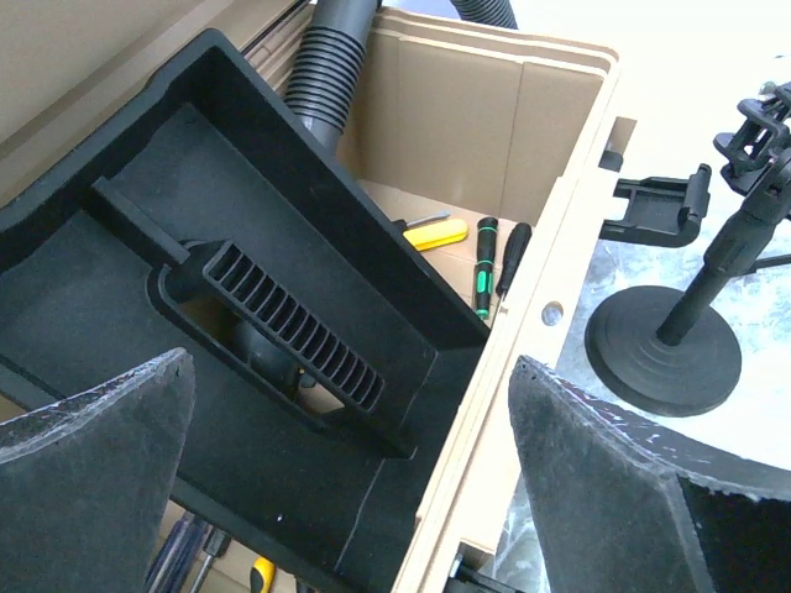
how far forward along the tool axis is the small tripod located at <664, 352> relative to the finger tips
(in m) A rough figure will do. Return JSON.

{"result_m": 0.14}

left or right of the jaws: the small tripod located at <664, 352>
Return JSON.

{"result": "right"}

